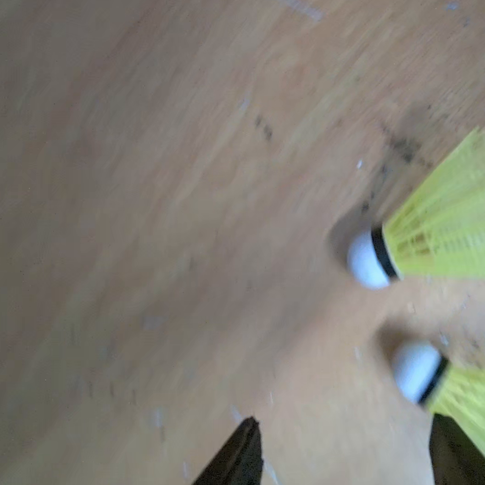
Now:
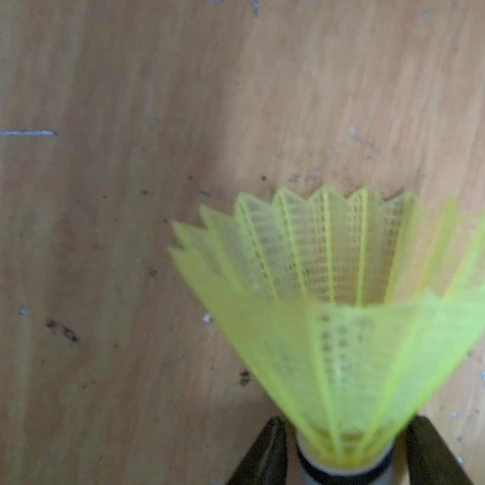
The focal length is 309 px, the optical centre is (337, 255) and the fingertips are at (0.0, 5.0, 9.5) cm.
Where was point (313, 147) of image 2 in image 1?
[462, 105]
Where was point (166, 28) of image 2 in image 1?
[415, 4]
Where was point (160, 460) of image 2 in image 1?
[286, 233]
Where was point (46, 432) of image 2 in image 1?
[217, 183]
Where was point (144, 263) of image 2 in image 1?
[338, 116]
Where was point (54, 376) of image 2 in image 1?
[242, 151]
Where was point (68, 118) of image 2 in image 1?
[334, 15]
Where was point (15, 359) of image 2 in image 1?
[221, 128]
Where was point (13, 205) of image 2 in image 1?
[272, 41]
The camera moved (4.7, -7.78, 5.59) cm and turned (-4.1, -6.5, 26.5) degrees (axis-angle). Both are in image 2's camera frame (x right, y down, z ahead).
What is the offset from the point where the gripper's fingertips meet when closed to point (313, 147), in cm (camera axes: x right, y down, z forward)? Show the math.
Same point in image 1: (462, 105)
Lens distortion: small
Without the rotation = (462, 105) rotated by (4.1, 6.5, -26.5) degrees = (416, 18)
Shift in y = 18 − 147 = -129 px
Pixels from centre = 18 − 255 = -237 px
Depth = (focal length × move down − pixels from centre × move ahead) / shift = (309 × (-7.78) − (-237) × 5.59) / (-129) = (-2404.02 − (-1324.83)) / (-129) = -1079.19 / (-129) = 8.4 cm
Right of the camera = (x − centre x) × depth / focal length = (313 − 337) × 8.4 / 309 = -0.7 cm
Down from the camera = (y − centre y) × depth / focal length = (147 − 255) × 8.4 / 309 = -2.9 cm
From the fingertips = (right, down, depth) − fingertips = (-0.7, -2.9, 8.4) − (0.0, 5.0, 9.5) = (-0.7, -7.9, -1.1) cm
Would the fingertips close on that exact spot? no
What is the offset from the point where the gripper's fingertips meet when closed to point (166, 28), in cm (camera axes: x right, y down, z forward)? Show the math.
Same point in image 1: (415, 4)
Lens distortion: small
Without the rotation = (415, 4) rotated by (4.1, 6.5, -26.5) degrees = (321, -56)
Shift in x = 321 − 166 = 155 px
Pixels from centre = 321 − 337 = -16 px
Depth = (focal length × move right − pixels from centre × move ahead) / shift = (309 × 4.7 − (-16) × 5.59) / 155 = (1452.3 − (-89.44)) / 155 = 1541.74 / 155 = 9.9 cm
Right of the camera ≈ -5.5 cm
Down from the camera ≈ -6.9 cm
From the fingertips = (right, down, depth) − fingertips = (-5.5, -6.9, 9.9) − (0.0, 5.0, 9.5) = (-5.5, -11.9, 0.4) cm
Would the fingertips close on that exact spot? no
